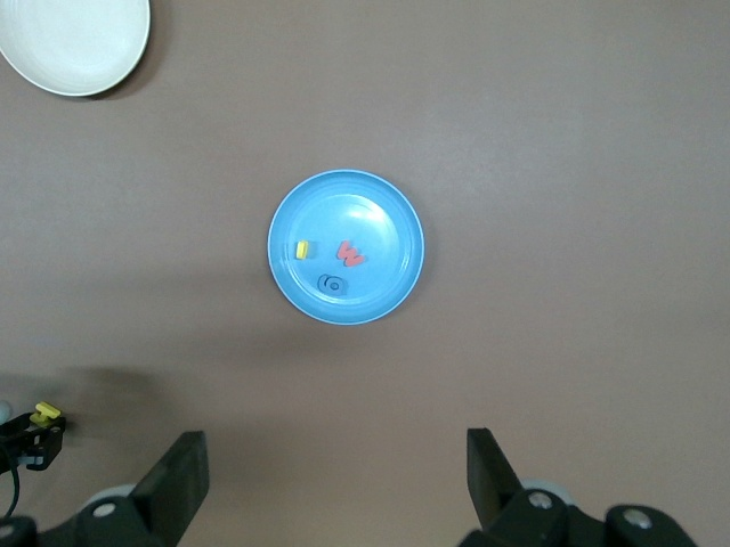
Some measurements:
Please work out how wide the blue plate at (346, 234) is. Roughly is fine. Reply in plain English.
I'd put it at 197mm.
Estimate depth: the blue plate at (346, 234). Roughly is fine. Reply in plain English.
Roughly 572mm.
